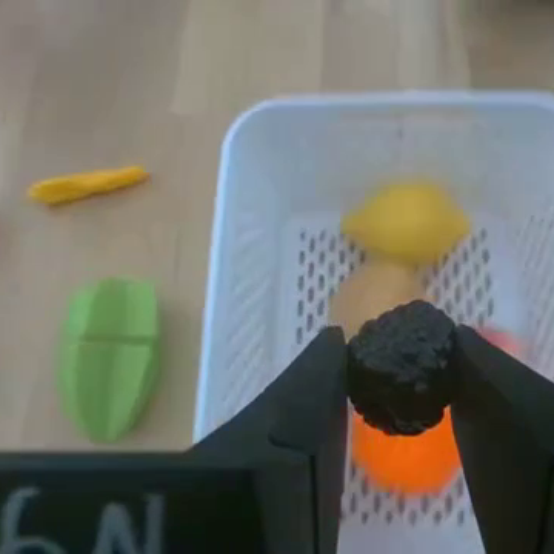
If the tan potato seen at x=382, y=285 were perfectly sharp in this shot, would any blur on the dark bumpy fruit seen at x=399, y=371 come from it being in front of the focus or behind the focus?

in front of the focus

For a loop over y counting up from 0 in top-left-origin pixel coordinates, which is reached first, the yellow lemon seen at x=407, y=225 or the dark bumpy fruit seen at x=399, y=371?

the yellow lemon

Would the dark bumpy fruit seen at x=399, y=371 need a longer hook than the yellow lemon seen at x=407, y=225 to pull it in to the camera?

no

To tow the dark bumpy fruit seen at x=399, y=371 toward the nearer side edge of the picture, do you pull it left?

no

